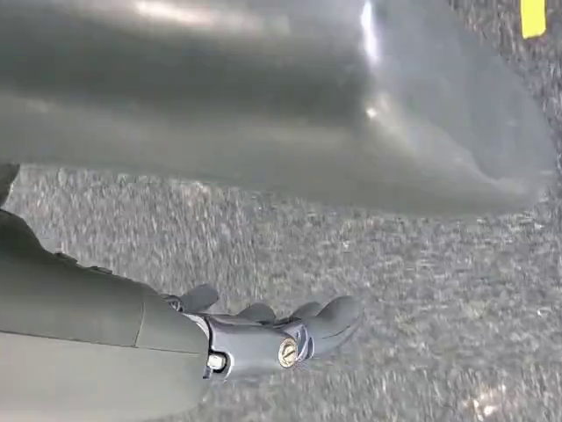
> Find the depth of the spot at 420,300.
~74.5 centimetres
> the depth at the carpet near 414,291?
~74.4 centimetres
> How far is the spot at 154,275 from where the picture was taken?
~82.1 centimetres
> How far is the carpet near 414,291 away from the spot at 445,336?
~10.7 centimetres
> How far does the camera sit from the spot at 450,349?
~75.0 centimetres
> Please tell me the depth of the spot at 445,336 as seen from the camera.
~74.7 centimetres
> Find the real distance, not the image one, between the spot at 422,306 and the spot at 154,275.
~55.7 centimetres
